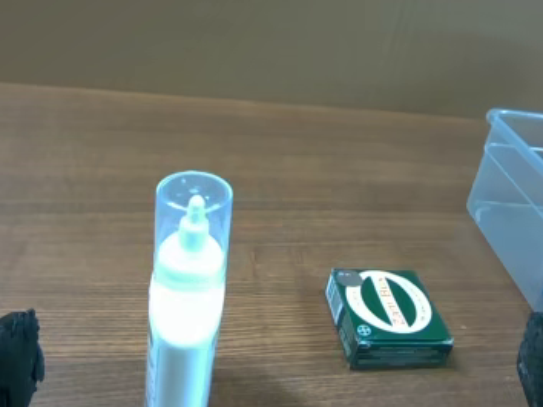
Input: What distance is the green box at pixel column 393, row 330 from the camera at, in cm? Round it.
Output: 30 cm
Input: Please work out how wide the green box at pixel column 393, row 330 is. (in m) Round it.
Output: 0.07 m
